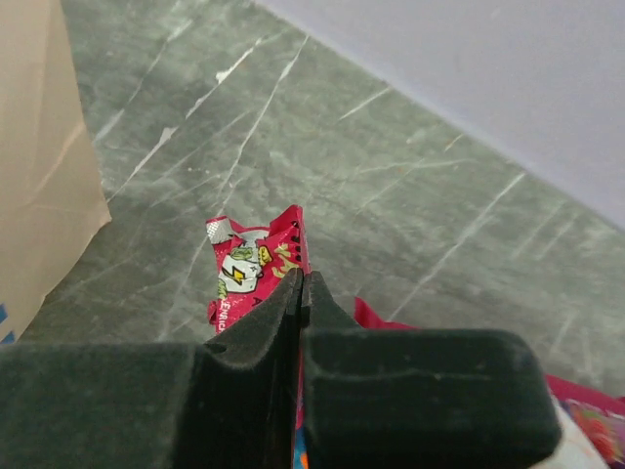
Question: For this image, determine the depth of the shiny pink-red snack located at (249, 270). Report lengths in m. Roughly is fine.
Answer: 0.18 m

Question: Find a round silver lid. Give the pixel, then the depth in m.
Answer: not in this picture

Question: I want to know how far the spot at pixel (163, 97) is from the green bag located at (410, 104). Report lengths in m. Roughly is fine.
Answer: no green bag visible

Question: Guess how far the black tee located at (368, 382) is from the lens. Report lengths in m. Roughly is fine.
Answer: not in this picture

